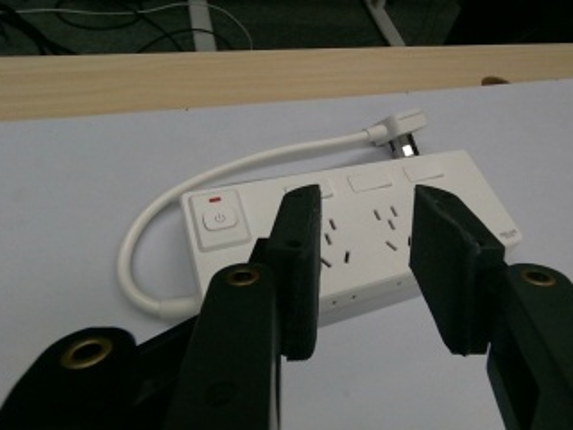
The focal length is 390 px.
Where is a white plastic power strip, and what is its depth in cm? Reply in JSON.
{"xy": [367, 190], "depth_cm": 25.9}
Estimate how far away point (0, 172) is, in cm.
23.8
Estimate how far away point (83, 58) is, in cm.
33.7
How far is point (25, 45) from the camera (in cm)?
122.2
